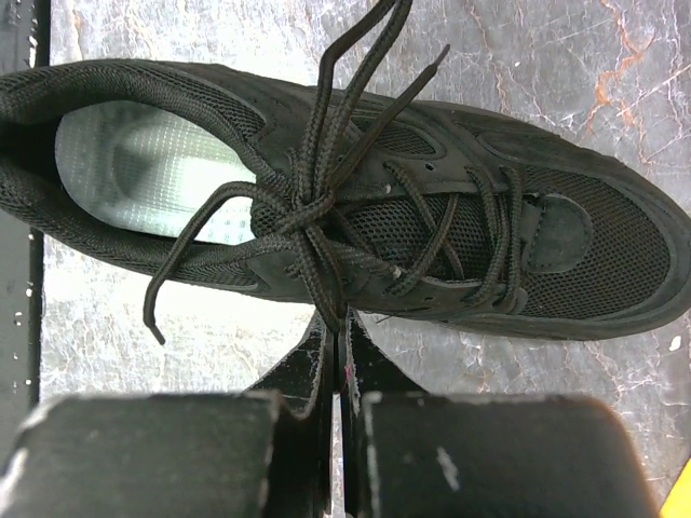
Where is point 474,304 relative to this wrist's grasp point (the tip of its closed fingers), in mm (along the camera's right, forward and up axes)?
(46, -6, 6)

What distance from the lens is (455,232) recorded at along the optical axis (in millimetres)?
138

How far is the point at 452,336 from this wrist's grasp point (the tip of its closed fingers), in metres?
0.102

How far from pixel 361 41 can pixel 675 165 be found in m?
0.173

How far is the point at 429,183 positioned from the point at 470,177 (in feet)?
0.059

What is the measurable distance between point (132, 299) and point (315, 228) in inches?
6.90

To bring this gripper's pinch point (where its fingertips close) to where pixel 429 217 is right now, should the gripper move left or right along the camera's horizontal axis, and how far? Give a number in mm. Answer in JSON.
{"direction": "right", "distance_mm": 28}

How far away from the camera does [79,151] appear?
172mm

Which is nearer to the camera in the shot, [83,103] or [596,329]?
[83,103]

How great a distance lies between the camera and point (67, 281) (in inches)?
9.49

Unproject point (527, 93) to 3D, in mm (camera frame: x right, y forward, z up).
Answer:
(95, 216, 86)

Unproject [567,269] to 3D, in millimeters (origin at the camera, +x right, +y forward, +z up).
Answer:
(80, 150, -3)

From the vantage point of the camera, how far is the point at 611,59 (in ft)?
0.695

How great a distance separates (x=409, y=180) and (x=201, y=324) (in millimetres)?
159

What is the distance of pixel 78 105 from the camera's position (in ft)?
0.435

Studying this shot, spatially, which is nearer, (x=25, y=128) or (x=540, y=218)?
(x=25, y=128)

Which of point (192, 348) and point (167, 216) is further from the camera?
point (192, 348)

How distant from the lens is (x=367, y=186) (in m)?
0.128

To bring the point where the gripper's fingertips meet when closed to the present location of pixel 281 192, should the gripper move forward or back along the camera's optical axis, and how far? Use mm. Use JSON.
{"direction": "back", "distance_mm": 32}

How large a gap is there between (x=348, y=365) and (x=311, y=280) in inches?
1.12

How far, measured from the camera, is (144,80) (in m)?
0.135

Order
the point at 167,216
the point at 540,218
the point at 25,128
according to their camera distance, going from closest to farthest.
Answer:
the point at 25,128 → the point at 540,218 → the point at 167,216

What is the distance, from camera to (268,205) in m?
0.113

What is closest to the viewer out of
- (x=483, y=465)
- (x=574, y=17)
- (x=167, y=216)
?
(x=483, y=465)

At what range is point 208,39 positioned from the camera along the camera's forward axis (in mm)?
225

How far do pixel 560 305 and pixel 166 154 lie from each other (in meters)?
0.170

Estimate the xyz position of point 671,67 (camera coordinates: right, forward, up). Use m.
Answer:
(0.165, 0.210, 0.097)
